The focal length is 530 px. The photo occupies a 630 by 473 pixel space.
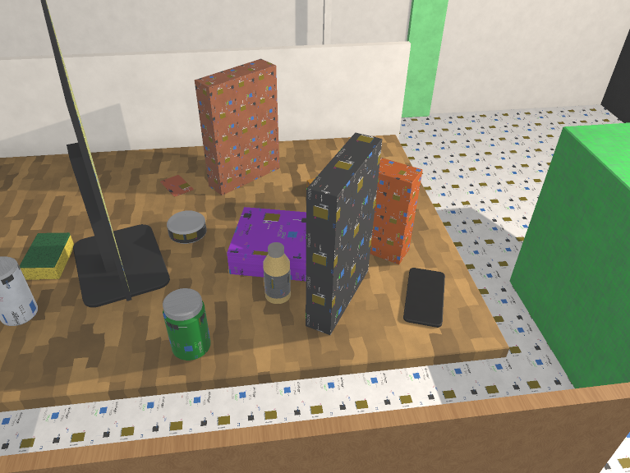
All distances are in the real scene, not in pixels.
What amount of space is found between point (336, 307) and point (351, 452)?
36.8 centimetres

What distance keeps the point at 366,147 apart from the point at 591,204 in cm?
121.9

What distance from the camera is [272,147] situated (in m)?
1.36

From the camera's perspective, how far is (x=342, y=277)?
0.93 metres

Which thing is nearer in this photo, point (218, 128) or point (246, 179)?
point (218, 128)

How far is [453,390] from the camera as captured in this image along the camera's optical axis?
1940 mm

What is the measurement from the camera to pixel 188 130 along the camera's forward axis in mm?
1473

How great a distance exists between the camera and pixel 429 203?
1306mm

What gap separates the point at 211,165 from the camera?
4.224 feet

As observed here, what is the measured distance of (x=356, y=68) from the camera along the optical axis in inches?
56.25

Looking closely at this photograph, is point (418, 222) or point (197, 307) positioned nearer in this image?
point (197, 307)

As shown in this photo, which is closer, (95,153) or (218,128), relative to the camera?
(218,128)

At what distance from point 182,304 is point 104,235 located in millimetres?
275

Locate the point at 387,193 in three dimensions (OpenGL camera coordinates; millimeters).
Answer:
(142, 85, -1039)

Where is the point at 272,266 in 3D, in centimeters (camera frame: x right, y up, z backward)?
(-7.9, -5.6, -98.0)

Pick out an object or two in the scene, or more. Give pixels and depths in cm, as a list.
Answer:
- phone (425, 297): 104.4 cm
- bottle (277, 274): 98.6 cm
- jar (186, 323): 86.3 cm
- can (8, 291): 92.9 cm

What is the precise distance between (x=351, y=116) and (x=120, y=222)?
0.70 m

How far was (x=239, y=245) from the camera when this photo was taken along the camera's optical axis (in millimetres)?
1077
